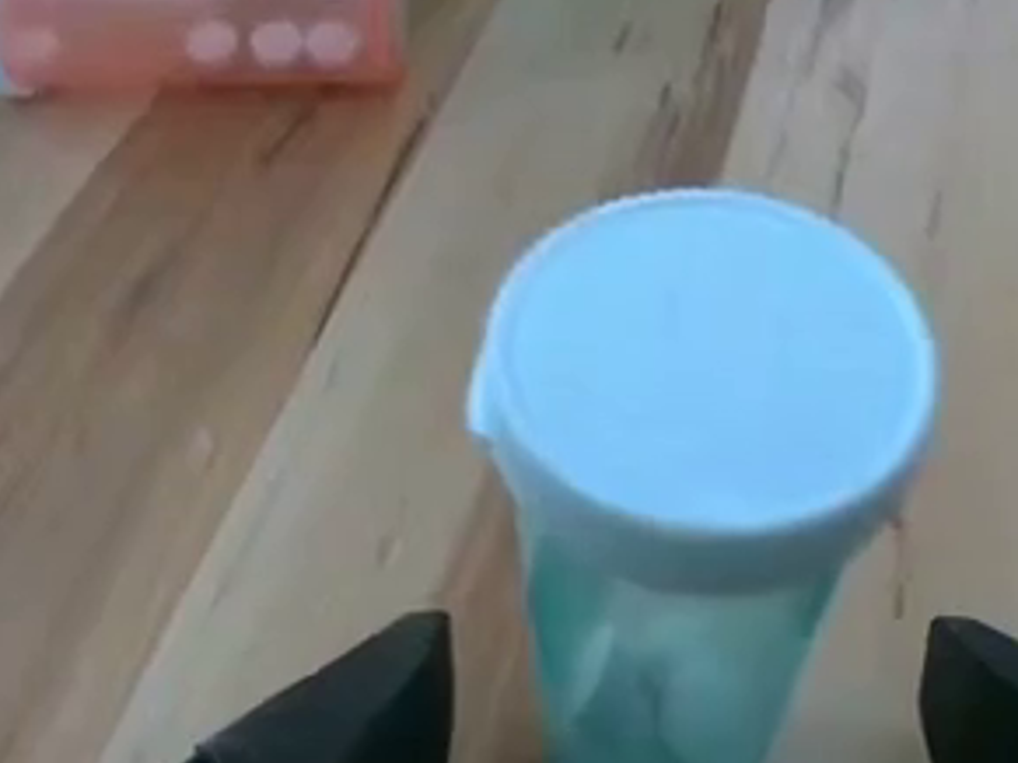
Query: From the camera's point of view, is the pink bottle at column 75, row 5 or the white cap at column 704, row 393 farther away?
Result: The pink bottle sits farther back.
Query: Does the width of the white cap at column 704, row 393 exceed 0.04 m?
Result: Nope
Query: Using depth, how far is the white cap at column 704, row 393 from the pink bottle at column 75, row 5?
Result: I get 6 in.
